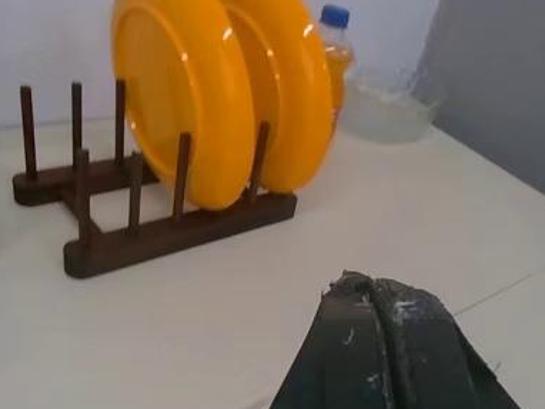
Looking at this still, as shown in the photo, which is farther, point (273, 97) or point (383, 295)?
point (273, 97)

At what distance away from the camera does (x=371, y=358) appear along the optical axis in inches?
2.65

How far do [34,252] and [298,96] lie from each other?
217 millimetres

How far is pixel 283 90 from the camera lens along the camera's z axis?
1.361 ft

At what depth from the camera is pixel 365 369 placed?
0.066m

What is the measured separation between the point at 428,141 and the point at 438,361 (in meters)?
0.690

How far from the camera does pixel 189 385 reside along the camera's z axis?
0.335m

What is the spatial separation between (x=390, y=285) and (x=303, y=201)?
0.446 meters

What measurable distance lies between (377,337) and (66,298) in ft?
1.131

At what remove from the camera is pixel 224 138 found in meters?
0.381

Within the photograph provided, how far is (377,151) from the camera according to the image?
665mm

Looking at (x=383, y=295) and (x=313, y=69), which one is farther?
(x=313, y=69)

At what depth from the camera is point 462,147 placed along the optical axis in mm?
727

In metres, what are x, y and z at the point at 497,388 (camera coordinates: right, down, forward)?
(0.028, 0.023, 0.066)

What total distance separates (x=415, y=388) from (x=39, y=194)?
433 millimetres

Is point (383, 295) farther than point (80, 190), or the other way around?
point (80, 190)

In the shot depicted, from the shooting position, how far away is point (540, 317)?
447mm

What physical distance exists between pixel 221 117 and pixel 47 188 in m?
0.166

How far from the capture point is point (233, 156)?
15.29 inches

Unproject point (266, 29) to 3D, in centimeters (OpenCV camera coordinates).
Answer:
(-0.4, -12.3, 41.0)

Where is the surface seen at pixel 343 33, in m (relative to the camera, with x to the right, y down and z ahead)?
(0.069, -0.165, 0.555)
